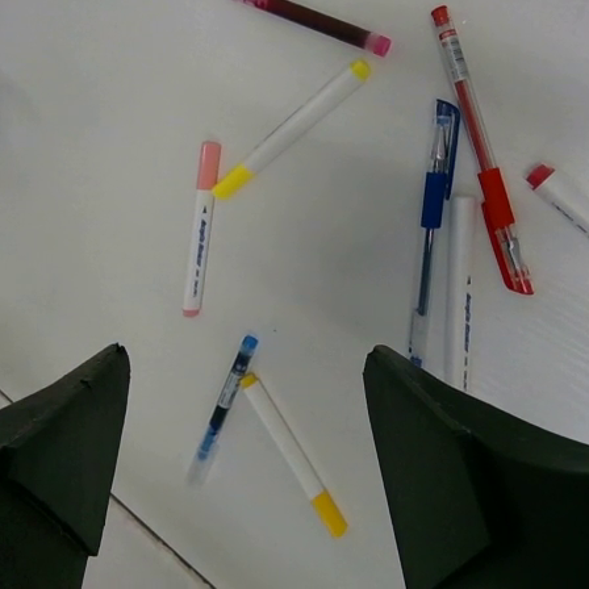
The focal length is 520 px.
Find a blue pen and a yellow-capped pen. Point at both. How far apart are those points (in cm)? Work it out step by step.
Blue pen: pixel (204, 456), depth: about 39.6 cm
Yellow-capped pen: pixel (354, 75), depth: about 27.9 cm
Offset across the image: about 26.3 cm
Depth offset = 39.6 - 27.9 = 11.7 cm
Distance = sqrt(offset across the image^2 + depth offset^2) = sqrt(26.3^2 + 11.7^2) = 28.8 cm
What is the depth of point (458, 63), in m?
0.254
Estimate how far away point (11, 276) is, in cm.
48.2
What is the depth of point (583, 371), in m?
0.256
